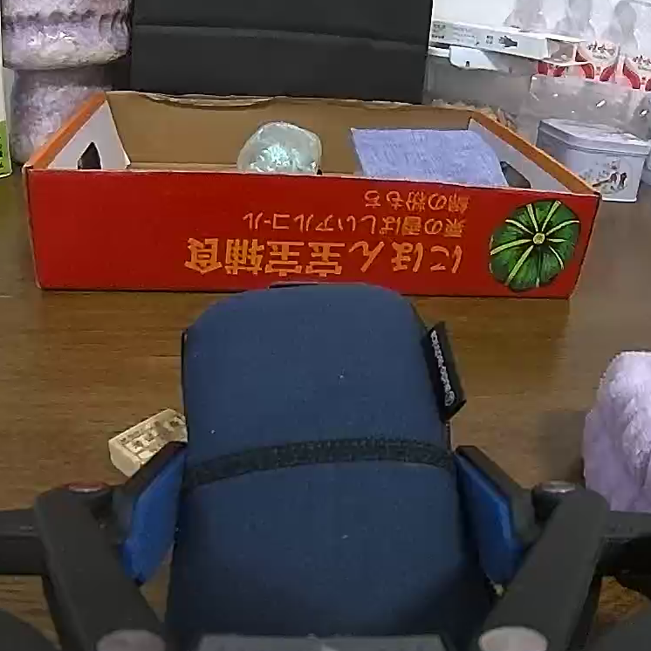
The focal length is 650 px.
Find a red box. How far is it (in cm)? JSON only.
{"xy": [311, 243], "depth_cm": 34.9}
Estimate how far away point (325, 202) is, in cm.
33.8
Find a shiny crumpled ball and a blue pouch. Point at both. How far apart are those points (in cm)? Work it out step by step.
Shiny crumpled ball: pixel (280, 147), depth ≈ 46.4 cm
Blue pouch: pixel (319, 448), depth ≈ 13.0 cm
Gap across the image ≈ 14.3 cm
Depth gap = 46.4 - 13.0 = 33.4 cm
Distance = √(gap across the image² + depth gap²) = √(14.3² + 33.4²) = 36.3 cm
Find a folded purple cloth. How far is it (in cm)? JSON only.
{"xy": [428, 156], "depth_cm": 43.9}
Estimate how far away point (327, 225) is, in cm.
34.5
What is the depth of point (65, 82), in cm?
50.8
